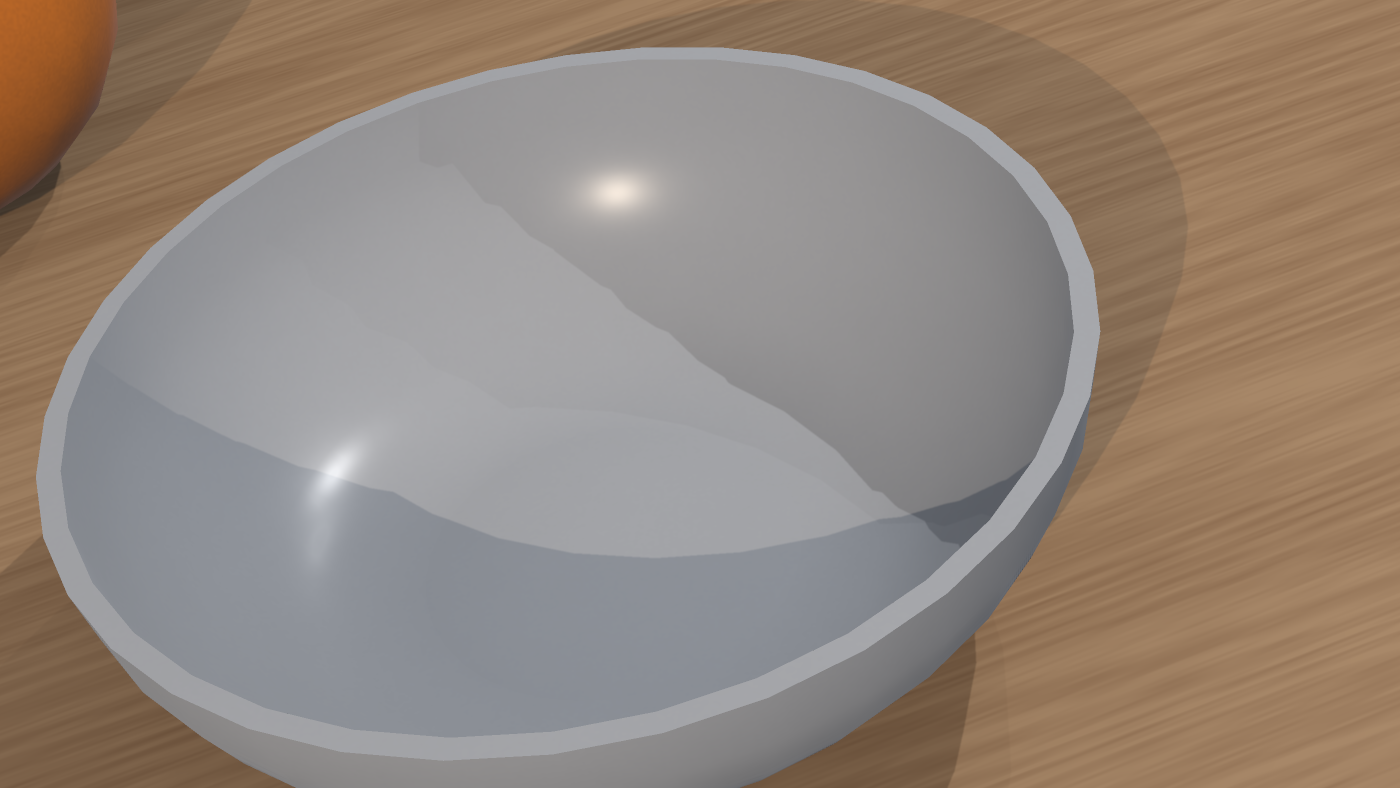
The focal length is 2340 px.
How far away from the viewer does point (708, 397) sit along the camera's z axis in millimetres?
327

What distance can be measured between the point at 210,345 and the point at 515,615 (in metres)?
0.057

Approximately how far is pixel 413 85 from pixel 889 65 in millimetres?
83

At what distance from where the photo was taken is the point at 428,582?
30.8 centimetres

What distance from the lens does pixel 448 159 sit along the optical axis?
33.3 centimetres

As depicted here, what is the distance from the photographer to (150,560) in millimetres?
292

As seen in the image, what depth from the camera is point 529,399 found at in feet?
1.091

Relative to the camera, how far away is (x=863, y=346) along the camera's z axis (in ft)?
1.050

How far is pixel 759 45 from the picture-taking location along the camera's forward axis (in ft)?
1.314

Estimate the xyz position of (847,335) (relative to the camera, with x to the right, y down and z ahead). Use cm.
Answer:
(2.0, -0.8, 32.2)

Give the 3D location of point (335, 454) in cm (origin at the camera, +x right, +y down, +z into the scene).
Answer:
(-5.0, 0.8, 32.2)

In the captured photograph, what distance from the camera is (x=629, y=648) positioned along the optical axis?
0.294m

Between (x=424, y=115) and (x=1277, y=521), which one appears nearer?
(x=1277, y=521)

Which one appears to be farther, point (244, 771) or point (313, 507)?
point (313, 507)

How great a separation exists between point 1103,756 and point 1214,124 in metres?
0.127

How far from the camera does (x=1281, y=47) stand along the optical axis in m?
0.377

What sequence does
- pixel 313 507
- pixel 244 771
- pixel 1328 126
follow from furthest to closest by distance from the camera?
pixel 1328 126 > pixel 313 507 > pixel 244 771

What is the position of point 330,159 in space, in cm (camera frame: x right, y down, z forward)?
(-5.1, -3.3, 32.6)

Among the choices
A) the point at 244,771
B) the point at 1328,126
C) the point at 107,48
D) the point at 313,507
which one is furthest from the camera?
the point at 107,48

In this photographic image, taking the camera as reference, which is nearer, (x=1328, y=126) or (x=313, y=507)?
(x=313, y=507)

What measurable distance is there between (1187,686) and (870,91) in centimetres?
9.0

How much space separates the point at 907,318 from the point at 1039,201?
0.033 metres

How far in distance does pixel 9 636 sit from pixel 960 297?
13.6cm
